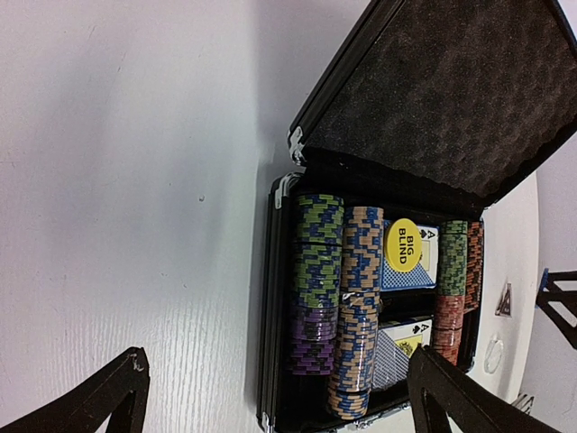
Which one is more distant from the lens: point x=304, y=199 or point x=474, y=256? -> point x=474, y=256
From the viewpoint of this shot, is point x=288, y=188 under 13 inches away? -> yes
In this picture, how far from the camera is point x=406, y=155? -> 9.8 inches
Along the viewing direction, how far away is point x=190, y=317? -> 8.3 inches
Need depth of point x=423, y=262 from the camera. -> 11.3 inches
